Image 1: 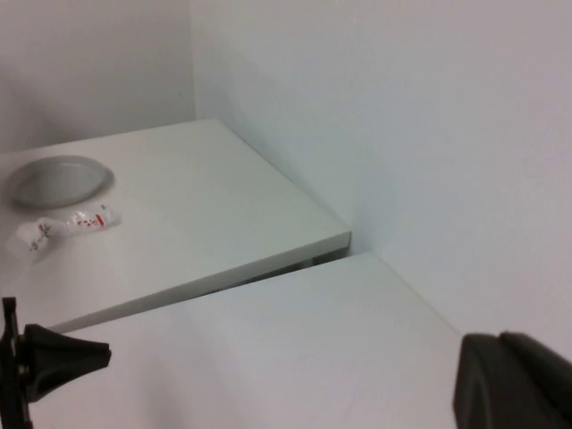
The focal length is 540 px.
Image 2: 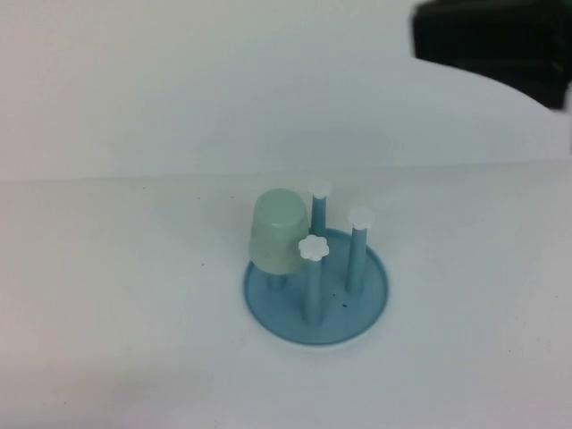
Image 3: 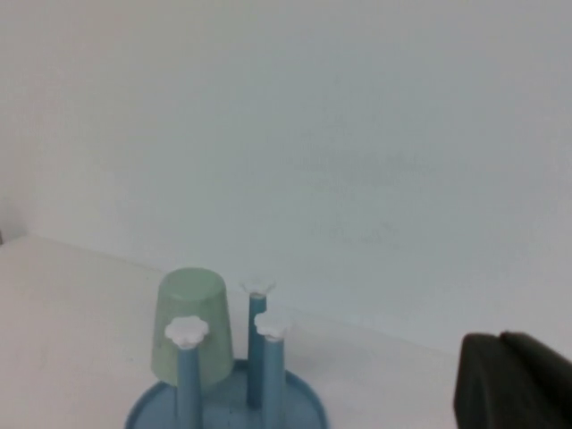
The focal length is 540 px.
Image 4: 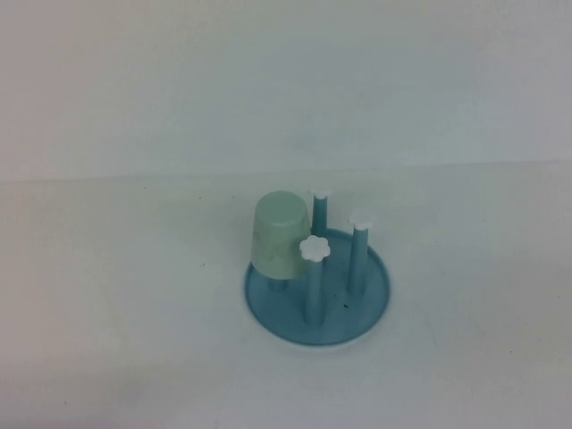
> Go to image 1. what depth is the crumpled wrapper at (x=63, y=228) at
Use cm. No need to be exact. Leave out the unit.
87
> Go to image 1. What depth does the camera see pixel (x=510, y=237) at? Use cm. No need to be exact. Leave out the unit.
62
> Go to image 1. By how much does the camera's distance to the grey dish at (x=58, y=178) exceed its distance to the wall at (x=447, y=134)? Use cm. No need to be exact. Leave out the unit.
36
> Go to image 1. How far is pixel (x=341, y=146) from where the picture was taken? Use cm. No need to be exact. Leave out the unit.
88
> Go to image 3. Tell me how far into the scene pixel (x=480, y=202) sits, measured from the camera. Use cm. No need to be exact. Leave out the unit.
51
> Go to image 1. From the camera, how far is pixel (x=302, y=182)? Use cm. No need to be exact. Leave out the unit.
104
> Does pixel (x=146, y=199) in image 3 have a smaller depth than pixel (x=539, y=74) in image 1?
No.
